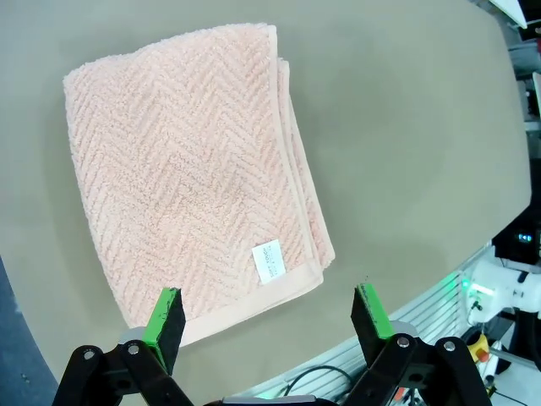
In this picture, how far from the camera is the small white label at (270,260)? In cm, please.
27.5
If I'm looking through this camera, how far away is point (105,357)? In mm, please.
104
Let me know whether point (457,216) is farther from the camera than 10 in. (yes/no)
yes
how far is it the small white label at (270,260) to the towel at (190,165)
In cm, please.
11.0
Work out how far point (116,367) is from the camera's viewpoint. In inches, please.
4.0
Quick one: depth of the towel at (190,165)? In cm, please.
24.0
